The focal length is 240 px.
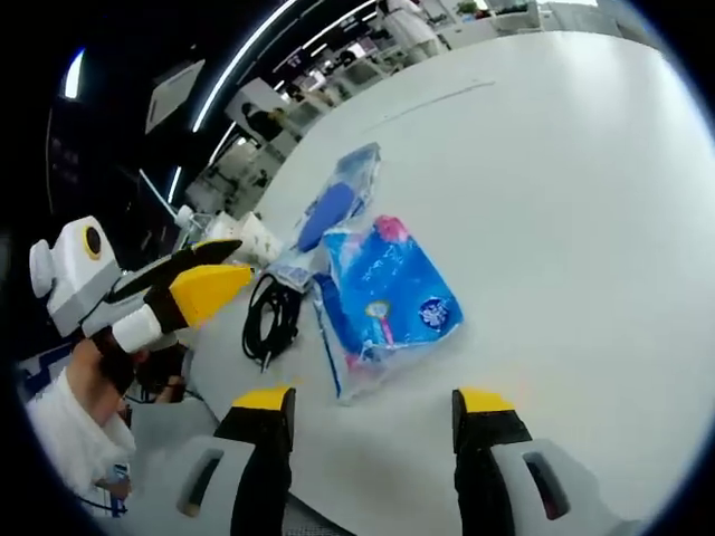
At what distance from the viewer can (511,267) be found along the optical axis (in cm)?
13.4

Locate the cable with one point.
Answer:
(268, 318)

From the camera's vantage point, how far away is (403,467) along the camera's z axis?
11.0 centimetres

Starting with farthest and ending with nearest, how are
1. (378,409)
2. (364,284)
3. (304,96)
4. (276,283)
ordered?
(304,96) → (276,283) → (364,284) → (378,409)

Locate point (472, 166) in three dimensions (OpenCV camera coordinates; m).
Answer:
(0.100, -0.109, 0.197)

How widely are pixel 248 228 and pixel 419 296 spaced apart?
0.807 feet

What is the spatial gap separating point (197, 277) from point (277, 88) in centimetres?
475.9

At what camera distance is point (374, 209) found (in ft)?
0.841

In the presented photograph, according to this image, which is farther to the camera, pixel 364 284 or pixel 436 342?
pixel 364 284

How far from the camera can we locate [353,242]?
0.210 metres

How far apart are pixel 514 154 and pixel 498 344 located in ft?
0.577

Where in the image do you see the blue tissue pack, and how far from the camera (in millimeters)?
(387, 302), 169 millimeters

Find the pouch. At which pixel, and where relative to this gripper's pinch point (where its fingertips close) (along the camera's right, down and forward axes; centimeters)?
[330,207], offset (-6.3, -14.9, 17.1)

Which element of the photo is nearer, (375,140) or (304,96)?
(375,140)

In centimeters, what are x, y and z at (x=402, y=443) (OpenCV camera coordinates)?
(2.1, 10.3, 12.0)

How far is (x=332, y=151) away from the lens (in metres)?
0.479

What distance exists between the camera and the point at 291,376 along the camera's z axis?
0.684 ft

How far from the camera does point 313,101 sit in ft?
6.939

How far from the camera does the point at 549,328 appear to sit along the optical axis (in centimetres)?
10.2

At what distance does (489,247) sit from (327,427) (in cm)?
18.1
